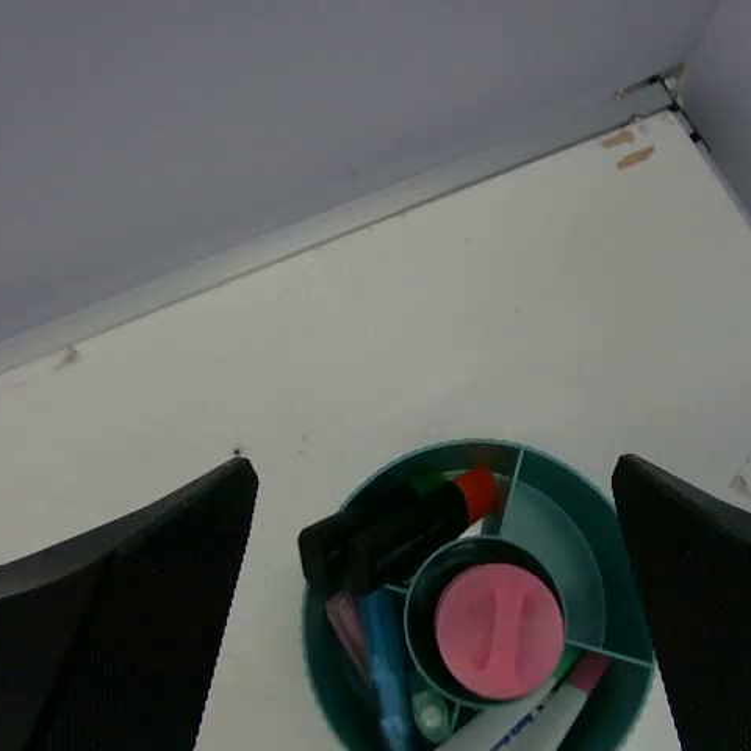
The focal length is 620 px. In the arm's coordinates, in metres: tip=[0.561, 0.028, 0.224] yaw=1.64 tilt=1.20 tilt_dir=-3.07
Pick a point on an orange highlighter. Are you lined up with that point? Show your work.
Orange highlighter: pixel (398, 532)
Spot straight below the gripper: (437, 518)
Error right in the image ≈ -0.017 m
Error up in the image ≈ -0.008 m
Image right, in the arm's axes = (cos(yaw), sin(yaw)) = (cos(1.64), sin(1.64)) = (-0.069, 0.998)
Image up, in the arm's axes = (-sin(yaw), cos(yaw)) = (-0.998, -0.069)
Move = error right × image right + error up × image up = -0.017 × (-0.069, 0.998) + (-0.008) × (-0.998, -0.069) = (0.009, -0.016) m
Target = tip + move = (0.561, 0.028) + (0.009, -0.016) = (0.570, 0.012) m
Length of the move = √(0.009² + (-0.016)²) = 0.018 m
Lined up (within 0.02 m)? 0.018 < 0.02, so yes
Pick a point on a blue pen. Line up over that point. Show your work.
Blue pen: pixel (384, 657)
Spot straight below the gripper: (437, 518)
Error right in the image ≈ -0.023 m
Error up in the image ≈ -0.060 m
Image right, in the arm's axes = (cos(yaw), sin(yaw)) = (cos(1.64), sin(1.64)) = (-0.069, 0.998)
Image up, in the arm's axes = (-sin(yaw), cos(yaw)) = (-0.998, -0.069)
Move = error right × image right + error up × image up = -0.023 × (-0.069, 0.998) + (-0.060) × (-0.998, -0.069) = (0.061, -0.019) m
Target = tip + move = (0.561, 0.028) + (0.061, -0.019) = (0.622, 0.009) m
Length of the move = √(0.061² + (-0.019)²) = 0.064 m
Lined up already (within 0.02 m)? 0.064 ≥ 0.02, so no
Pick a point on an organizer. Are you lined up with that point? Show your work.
Organizer: pixel (560, 526)
Spot straight below the gripper: (437, 518)
Error right in the image ≈ 0.064 m
Error up in the image ≈ 0.002 m
Image right, in the arm's axes = (cos(yaw), sin(yaw)) = (cos(1.64), sin(1.64)) = (-0.069, 0.998)
Image up, in the arm's axes = (-sin(yaw), cos(yaw)) = (-0.998, -0.069)
Move = error right × image right + error up × image up = 0.064 × (-0.069, 0.998) + 0.002 × (-0.998, -0.069) = (-0.006, 0.064) m
Target = tip + move = (0.561, 0.028) + (-0.006, 0.064) = (0.555, 0.092) m
Length of the move = √((-0.006)² + 0.064²) = 0.064 m
Lined up (within 0.02 m)? 0.064 ≥ 0.02, so no
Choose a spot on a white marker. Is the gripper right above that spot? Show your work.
White marker: pixel (529, 722)
Spot straight below the gripper: (437, 518)
Error right in the image ≈ 0.040 m
Error up in the image ≈ -0.086 m
Image right, in the arm's axes = (cos(yaw), sin(yaw)) = (cos(1.64), sin(1.64)) = (-0.069, 0.998)
Image up, in the arm's axes = (-sin(yaw), cos(yaw)) = (-0.998, -0.069)
Move = error right × image right + error up × image up = 0.040 × (-0.069, 0.998) + (-0.086) × (-0.998, -0.069) = (0.083, 0.046) m
Target = tip + move = (0.561, 0.028) + (0.083, 0.046) = (0.644, 0.074) m
Length of the move = √(0.083² + 0.046²) = 0.095 m
Lined up (within 0.02 m)? 0.095 ≥ 0.02, so no
